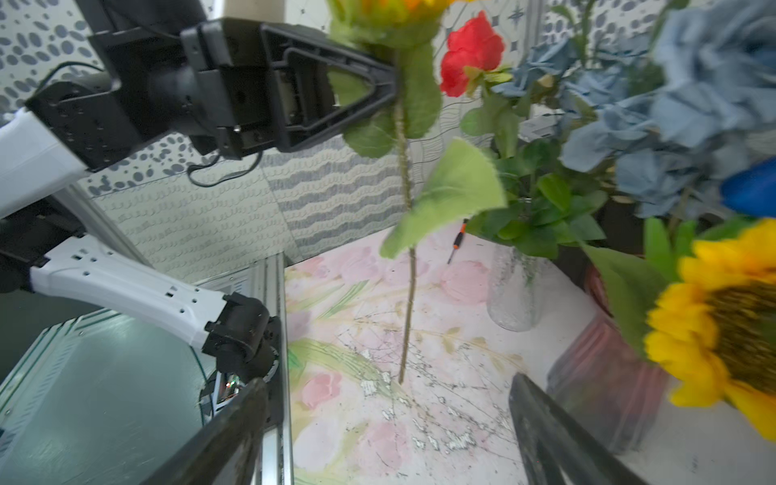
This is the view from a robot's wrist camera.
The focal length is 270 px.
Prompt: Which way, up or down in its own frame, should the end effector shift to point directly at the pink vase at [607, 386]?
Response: Down

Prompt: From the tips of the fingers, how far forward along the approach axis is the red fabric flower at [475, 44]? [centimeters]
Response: 31.1 cm

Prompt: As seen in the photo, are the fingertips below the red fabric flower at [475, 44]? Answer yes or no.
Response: Yes

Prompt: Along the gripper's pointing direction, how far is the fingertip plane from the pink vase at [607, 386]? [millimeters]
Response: 116 mm

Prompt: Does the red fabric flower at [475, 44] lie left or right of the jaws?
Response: Right

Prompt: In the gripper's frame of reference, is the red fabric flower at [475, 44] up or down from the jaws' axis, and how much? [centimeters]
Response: 13.4 cm up

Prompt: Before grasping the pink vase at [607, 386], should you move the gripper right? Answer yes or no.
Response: Yes

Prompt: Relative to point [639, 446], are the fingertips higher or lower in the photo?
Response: Higher

